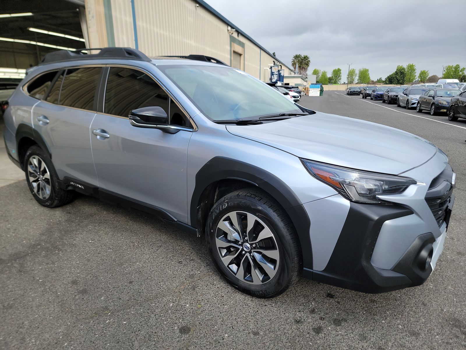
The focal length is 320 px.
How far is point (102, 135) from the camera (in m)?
2.697
